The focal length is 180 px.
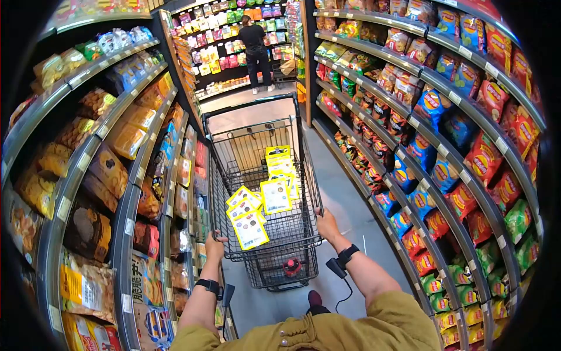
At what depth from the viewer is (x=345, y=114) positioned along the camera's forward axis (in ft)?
6.124

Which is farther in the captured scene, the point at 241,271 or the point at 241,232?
the point at 241,271

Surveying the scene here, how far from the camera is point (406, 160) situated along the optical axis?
92.3 cm

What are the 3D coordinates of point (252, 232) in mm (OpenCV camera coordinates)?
(-97, 240, 707)

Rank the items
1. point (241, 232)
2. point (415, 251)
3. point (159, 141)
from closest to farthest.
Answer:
point (241, 232) < point (415, 251) < point (159, 141)

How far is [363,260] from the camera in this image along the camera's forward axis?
1.150ft

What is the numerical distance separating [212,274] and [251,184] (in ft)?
2.203

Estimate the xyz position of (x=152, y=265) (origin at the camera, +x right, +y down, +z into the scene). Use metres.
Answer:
(-0.550, 0.402, 0.579)

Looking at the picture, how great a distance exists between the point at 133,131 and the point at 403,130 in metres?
1.665

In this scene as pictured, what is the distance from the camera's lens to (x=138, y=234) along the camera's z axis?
60.7 centimetres

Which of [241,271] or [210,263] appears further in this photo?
[241,271]

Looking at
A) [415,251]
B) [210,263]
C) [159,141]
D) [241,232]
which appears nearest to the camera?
[210,263]

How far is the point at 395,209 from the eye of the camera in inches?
46.52

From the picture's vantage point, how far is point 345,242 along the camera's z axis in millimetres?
436

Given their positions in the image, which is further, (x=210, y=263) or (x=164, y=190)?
(x=164, y=190)

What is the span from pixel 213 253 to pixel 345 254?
1.198ft

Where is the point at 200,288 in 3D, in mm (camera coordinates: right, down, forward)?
(-191, 287, 358)

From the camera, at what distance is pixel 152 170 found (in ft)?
3.121

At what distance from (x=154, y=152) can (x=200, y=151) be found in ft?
2.329

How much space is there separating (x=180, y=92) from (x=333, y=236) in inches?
76.21

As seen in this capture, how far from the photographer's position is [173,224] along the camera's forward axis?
3.459 feet

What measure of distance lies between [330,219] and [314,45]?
1731 millimetres

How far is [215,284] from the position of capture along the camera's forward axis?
393 mm
